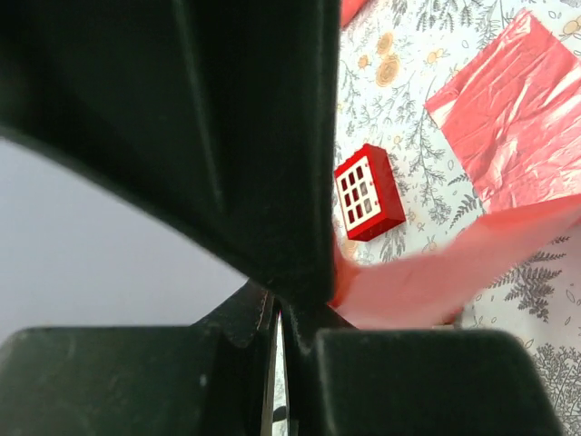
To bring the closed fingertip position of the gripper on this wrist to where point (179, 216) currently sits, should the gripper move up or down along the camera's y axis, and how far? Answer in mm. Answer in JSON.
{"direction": "up", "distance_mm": 19}

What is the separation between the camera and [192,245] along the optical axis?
1.851 ft

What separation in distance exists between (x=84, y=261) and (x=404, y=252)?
41.8 centimetres

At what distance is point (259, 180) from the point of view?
0.075 metres

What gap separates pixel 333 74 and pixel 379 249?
0.377m

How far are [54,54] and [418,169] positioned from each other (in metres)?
0.377

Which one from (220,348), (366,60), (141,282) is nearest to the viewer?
(220,348)

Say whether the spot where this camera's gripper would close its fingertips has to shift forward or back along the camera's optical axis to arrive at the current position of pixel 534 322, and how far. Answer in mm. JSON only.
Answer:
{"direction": "forward", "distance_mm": 126}

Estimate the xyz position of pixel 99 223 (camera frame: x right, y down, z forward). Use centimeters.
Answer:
(-26.0, 0.4, 50.0)

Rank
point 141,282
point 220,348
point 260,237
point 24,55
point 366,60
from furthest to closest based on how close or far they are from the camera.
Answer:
point 141,282, point 366,60, point 260,237, point 24,55, point 220,348

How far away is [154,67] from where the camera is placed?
63 mm

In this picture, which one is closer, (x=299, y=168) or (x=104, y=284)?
(x=299, y=168)

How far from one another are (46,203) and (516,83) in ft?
1.814

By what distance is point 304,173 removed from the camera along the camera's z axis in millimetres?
75

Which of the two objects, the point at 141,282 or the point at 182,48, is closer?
the point at 182,48

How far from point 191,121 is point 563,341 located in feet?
1.025

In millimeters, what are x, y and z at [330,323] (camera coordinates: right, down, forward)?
(11, 23, 79)

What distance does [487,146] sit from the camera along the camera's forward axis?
0.322m

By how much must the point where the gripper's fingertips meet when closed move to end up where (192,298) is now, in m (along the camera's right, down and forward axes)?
(-0.140, 0.102, 0.407)

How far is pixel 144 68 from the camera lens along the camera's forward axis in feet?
0.206

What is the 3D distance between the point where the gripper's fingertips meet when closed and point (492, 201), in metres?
0.252

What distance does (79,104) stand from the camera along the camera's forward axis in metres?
0.064

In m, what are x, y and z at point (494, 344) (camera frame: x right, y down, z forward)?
(0.020, 0.012, 0.033)

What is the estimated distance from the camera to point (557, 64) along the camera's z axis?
281 millimetres

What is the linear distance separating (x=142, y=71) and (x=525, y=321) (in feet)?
1.070

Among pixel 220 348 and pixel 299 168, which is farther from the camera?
pixel 299 168

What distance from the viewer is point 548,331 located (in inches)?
10.47
